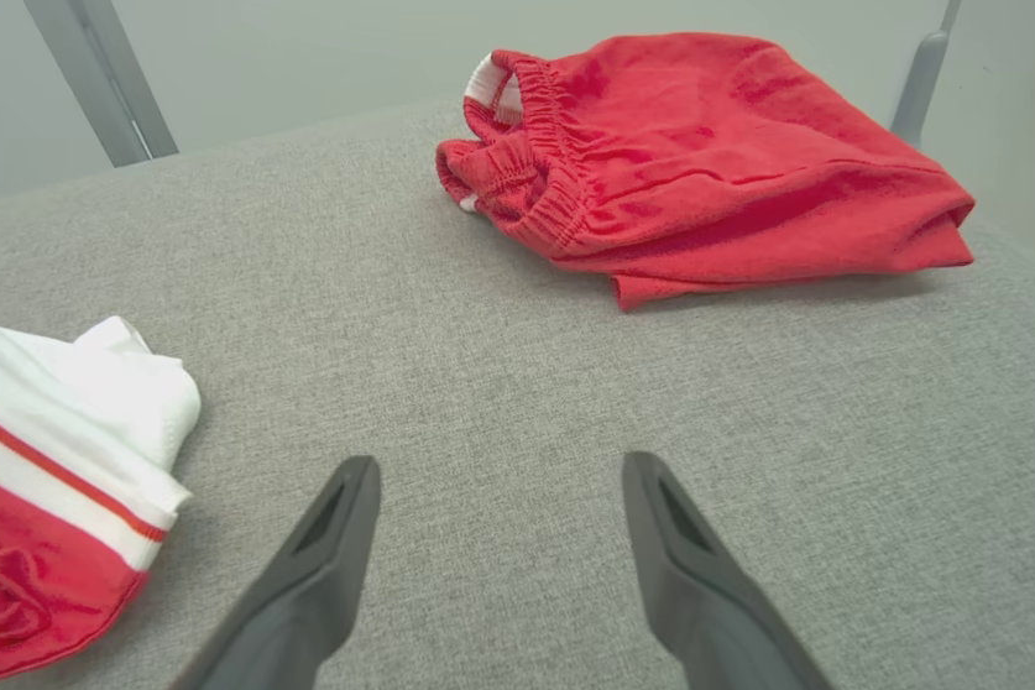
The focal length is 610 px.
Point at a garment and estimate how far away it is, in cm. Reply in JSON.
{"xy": [673, 163], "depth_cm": 22.1}
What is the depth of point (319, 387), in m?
0.21
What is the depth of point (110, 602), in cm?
15.5
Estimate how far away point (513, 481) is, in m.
0.19
